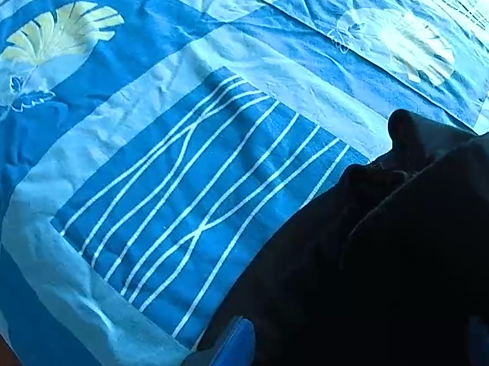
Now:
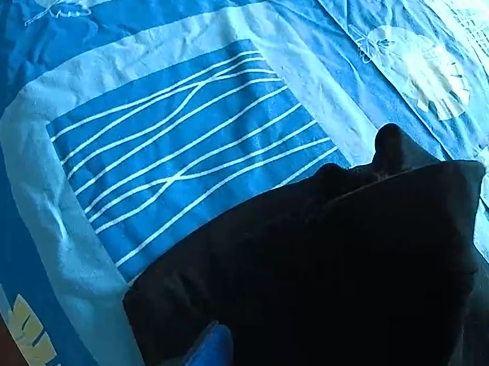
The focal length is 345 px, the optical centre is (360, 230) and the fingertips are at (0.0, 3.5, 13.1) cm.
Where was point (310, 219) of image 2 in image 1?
[353, 234]
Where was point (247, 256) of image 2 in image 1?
[301, 285]
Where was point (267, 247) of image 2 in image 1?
[319, 269]
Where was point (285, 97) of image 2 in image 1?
[281, 112]
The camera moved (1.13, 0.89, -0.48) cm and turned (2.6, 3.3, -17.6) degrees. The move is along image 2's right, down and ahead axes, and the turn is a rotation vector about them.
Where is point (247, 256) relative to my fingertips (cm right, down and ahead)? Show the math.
Same point in image 1: (301, 285)
Lens distortion: small
With the camera's turn undone = (301, 285) rotated by (-2.6, -3.3, 17.6) degrees = (263, 278)
Disparity in y = 278 - 256 = 22 px
Pixels from centre = 278 - 230 = 48 px
Depth = (focal length * move down - pixels from centre * move ahead) / disparity = (345 * 0.89 - 48 * (-0.48)) / 22 = (307.05 - (-23.04)) / 22 = 330.09 / 22 = 15.0 cm
Right of the camera ≈ -5.1 cm
Down from the camera ≈ 1.2 cm
From the fingertips = (right, down, depth) - fingertips = (-5.1, 1.2, 15.0) - (0.0, 3.5, 13.1) = (-5.1, -2.3, 1.9) cm
Between the fingers? no
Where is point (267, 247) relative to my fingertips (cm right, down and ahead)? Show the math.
Same point in image 1: (319, 269)
Lens distortion: small
With the camera's turn undone = (319, 269) rotated by (-2.6, -3.3, 17.6) degrees = (286, 268)
Disparity in y = 268 - 247 = 21 px
Pixels from centre = 268 - 230 = 38 px
Depth = (focal length * move down - pixels from centre * move ahead) / disparity = (345 * 0.89 - 38 * (-0.48)) / 21 = (307.05 - (-18.24)) / 21 = 325.29 / 21 = 15.5 cm
Right of the camera = (x - centre x) * depth / focal length = (267 - 360) * 15.5 / 345 = -4.2 cm
Down from the camera = (y - centre y) * depth / focal length = (247 - 230) * 15.5 / 345 = 0.8 cm
From the fingertips = (right, down, depth) - fingertips = (-4.2, 0.8, 15.5) - (0.0, 3.5, 13.1) = (-4.2, -2.7, 2.4) cm
Between the fingers? no
